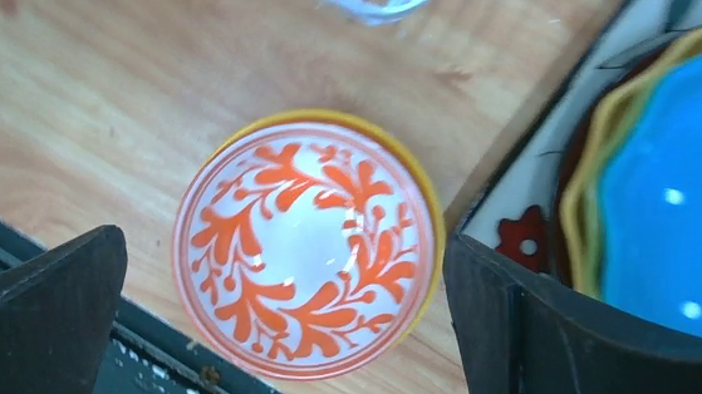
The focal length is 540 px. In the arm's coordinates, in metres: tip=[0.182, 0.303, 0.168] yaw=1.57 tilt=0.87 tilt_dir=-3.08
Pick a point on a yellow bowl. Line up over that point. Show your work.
Yellow bowl: at (621, 108)
Where the gripper would land: (316, 203)
Error right in the picture: about 0.139 m
Error up in the picture: about 0.046 m
Picture right, in the arm's axes = (cos(yaw), sin(yaw)) = (cos(1.57), sin(1.57)) = (0.001, 1.000)
Picture up, in the arm's axes = (-sin(yaw), cos(yaw)) = (-1.000, 0.001)
Move = error right * picture right + error up * picture up = 0.139 * (0.001, 1.000) + 0.046 * (-1.000, 0.001) = (-0.046, 0.139) m
New position = tip + move = (0.182, 0.303) + (-0.046, 0.139) = (0.136, 0.442) m
Length of the move = sqrt((-0.046)^2 + 0.139^2) = 0.146 m
Lined up before the move (within 0.02 m)? 0.146 >= 0.02, so no
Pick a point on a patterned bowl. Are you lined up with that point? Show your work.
Patterned bowl: at (303, 321)
Where the gripper would land: (316, 203)
Error right in the picture: about -0.003 m
Error up in the picture: about -0.050 m
Picture right, in the arm's axes = (cos(yaw), sin(yaw)) = (cos(1.57), sin(1.57)) = (0.001, 1.000)
Picture up, in the arm's axes = (-sin(yaw), cos(yaw)) = (-1.000, 0.001)
Move = error right * picture right + error up * picture up = -0.003 * (0.001, 1.000) + (-0.050) * (-1.000, 0.001) = (0.050, -0.003) m
New position = tip + move = (0.182, 0.303) + (0.050, -0.003) = (0.232, 0.300) m
Length of the move = sqrt(0.050^2 + (-0.003)^2) = 0.050 m
Lined up (within 0.02 m)? 0.050 >= 0.02, so no
